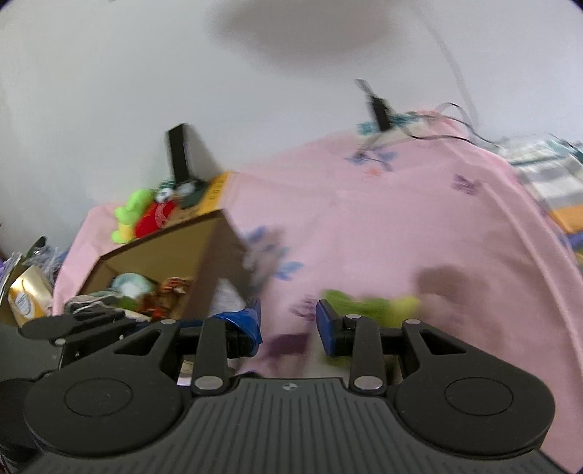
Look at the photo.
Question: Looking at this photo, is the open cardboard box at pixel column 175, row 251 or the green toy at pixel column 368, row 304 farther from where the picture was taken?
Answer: The open cardboard box.

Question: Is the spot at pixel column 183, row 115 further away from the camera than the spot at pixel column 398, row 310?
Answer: Yes.

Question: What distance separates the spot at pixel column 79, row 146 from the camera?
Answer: ~66.6cm.

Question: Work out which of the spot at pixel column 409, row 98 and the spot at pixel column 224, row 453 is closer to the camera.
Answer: The spot at pixel column 224, row 453.

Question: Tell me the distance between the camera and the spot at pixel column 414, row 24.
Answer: ~44.2cm.

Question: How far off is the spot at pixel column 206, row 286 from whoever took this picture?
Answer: ~28.2cm.

